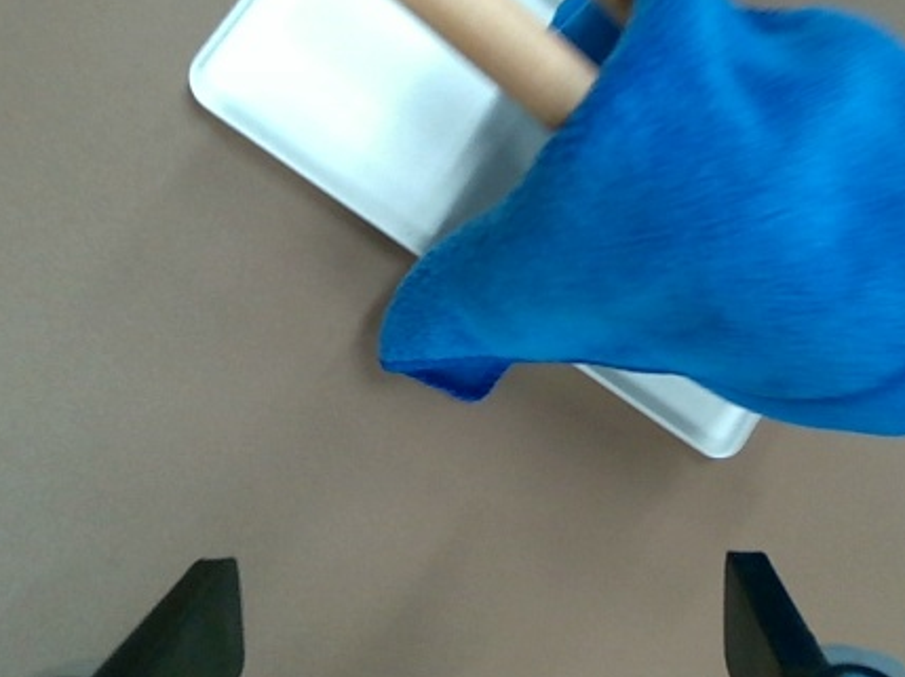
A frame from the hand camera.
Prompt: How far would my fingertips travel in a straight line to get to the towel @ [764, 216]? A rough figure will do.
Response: Measured at the fingertips, my distance to the towel @ [764, 216] is 9 centimeters.

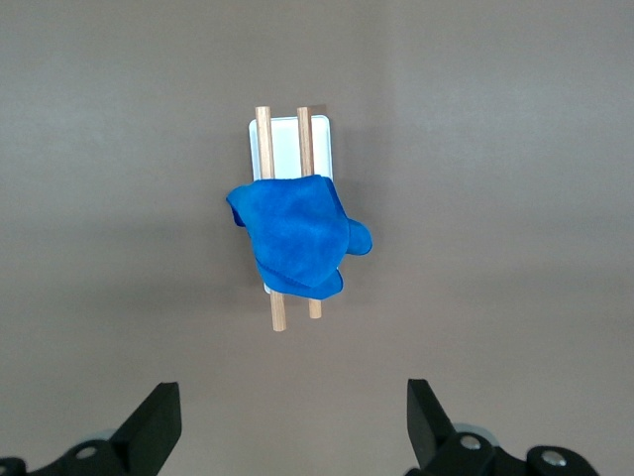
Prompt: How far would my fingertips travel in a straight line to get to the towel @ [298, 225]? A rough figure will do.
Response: Measured at the fingertips, my distance to the towel @ [298, 225] is 25 centimeters.

